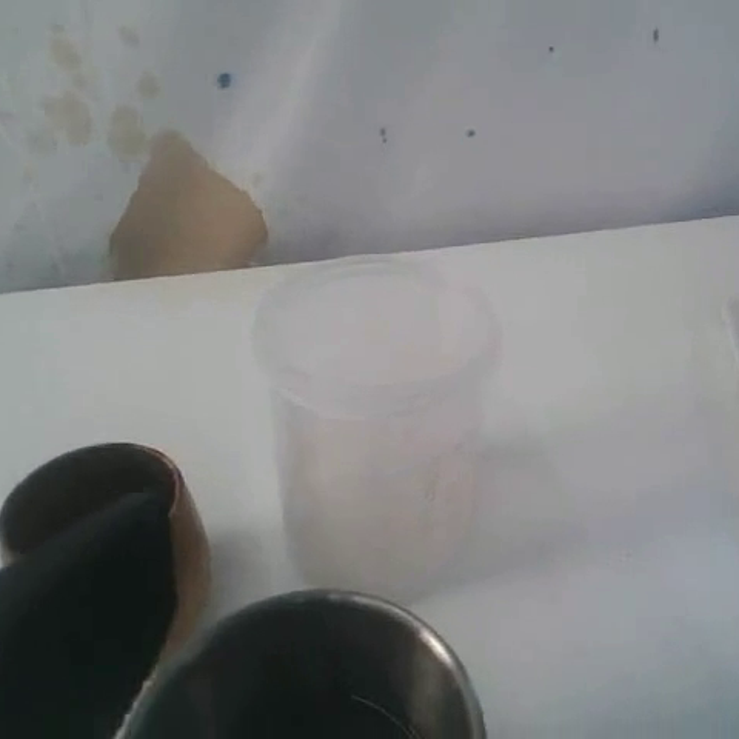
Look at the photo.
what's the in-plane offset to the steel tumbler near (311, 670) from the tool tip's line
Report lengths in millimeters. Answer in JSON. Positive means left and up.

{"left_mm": 49, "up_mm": -111}

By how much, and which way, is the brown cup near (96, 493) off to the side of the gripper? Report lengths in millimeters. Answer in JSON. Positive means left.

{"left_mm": 164}

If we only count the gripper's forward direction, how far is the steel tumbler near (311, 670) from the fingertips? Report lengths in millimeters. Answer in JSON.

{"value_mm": 87}

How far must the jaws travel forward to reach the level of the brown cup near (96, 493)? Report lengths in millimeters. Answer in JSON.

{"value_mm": 193}

